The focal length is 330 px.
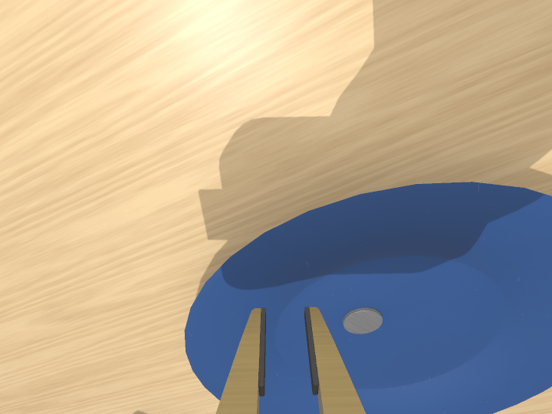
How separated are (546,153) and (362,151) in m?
0.07

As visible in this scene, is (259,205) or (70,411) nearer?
(259,205)

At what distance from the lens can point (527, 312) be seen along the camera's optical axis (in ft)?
0.54

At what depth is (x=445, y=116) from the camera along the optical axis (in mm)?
113

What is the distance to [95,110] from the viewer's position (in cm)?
11.1

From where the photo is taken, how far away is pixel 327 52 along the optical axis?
0.331 ft

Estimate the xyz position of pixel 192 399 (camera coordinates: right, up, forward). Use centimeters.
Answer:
(-5.8, -13.4, 23.3)

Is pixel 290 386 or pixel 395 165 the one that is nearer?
pixel 395 165

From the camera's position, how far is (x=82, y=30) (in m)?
0.10

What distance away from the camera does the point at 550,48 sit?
0.10 meters

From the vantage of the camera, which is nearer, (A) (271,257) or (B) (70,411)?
(A) (271,257)

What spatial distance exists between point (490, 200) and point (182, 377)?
0.20 m

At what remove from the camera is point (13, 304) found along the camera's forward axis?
17.1 centimetres

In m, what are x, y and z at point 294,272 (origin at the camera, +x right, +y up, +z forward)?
(0.008, -0.028, 0.143)

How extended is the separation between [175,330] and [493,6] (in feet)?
0.63

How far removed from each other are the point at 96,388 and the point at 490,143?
0.26 metres

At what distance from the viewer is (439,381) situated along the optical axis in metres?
0.21

